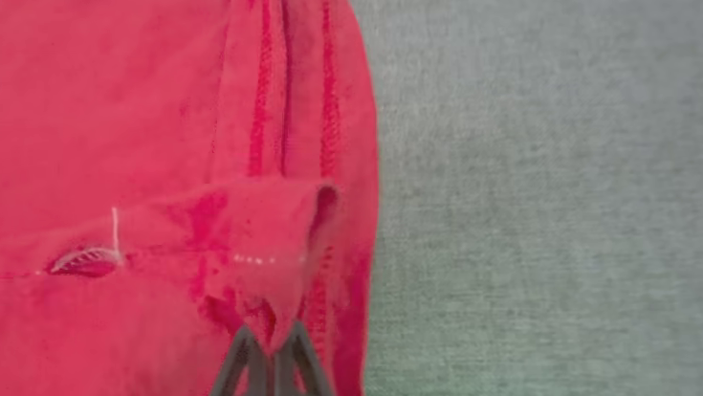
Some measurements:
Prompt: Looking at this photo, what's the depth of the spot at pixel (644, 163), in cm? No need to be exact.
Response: Approx. 14 cm.

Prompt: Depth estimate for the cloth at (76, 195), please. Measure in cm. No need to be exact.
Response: Approx. 14 cm.

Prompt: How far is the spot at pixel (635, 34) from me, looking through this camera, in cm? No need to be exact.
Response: Approx. 17 cm.

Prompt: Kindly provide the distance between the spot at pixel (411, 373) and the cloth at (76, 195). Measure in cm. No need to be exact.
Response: Approx. 11 cm.

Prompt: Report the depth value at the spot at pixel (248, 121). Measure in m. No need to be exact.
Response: Approx. 0.14 m.

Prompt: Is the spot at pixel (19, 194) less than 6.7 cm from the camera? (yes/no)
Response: No.

